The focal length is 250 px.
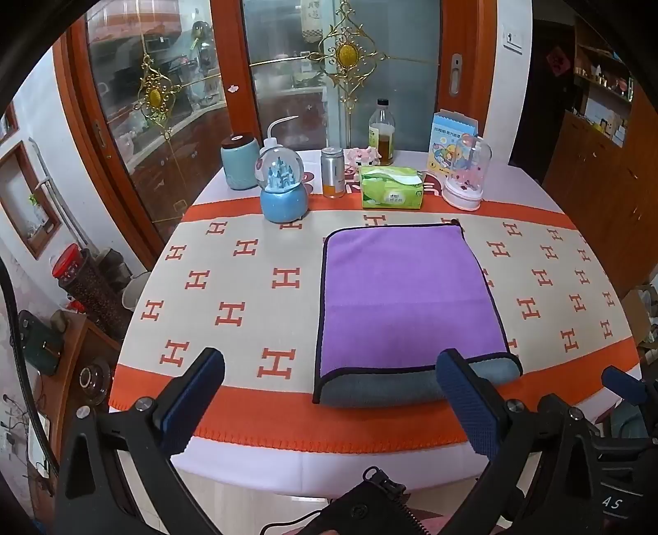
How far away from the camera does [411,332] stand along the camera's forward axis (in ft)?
1.148

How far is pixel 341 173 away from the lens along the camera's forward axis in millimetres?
543

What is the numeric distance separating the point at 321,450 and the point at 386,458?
0.081 metres

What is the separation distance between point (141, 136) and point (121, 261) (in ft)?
2.505

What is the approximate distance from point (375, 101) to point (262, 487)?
39.11 inches

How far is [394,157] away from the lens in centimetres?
72.8

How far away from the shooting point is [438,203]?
55.5 centimetres

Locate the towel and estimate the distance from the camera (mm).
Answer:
[407,296], 389 mm

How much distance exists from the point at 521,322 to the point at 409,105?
75.3 centimetres

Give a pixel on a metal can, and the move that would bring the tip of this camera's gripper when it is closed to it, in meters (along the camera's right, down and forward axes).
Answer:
(332, 172), offset (0.010, -0.273, 0.402)

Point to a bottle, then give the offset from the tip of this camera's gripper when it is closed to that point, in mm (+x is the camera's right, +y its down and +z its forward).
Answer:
[381,134], offset (149, -434, 480)

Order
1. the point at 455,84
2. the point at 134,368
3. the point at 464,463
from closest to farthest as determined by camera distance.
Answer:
the point at 464,463 → the point at 134,368 → the point at 455,84

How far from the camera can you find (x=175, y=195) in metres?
0.997

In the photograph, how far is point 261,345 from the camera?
353 millimetres

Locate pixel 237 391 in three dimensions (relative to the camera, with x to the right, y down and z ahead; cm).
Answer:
(-12.4, 15.5, 30.9)

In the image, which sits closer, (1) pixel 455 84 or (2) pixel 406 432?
(2) pixel 406 432

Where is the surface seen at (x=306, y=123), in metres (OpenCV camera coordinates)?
(-0.071, -0.536, 0.758)

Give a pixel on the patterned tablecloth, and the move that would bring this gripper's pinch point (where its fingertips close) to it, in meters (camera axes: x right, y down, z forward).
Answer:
(246,288), offset (-0.138, -0.018, 0.291)

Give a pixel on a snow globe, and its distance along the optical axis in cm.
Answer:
(283, 189), 47.6 cm

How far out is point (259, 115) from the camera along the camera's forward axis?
72.3 centimetres

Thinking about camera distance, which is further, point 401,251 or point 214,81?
point 214,81

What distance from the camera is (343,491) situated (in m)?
0.222

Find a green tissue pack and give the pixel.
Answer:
(391, 187)
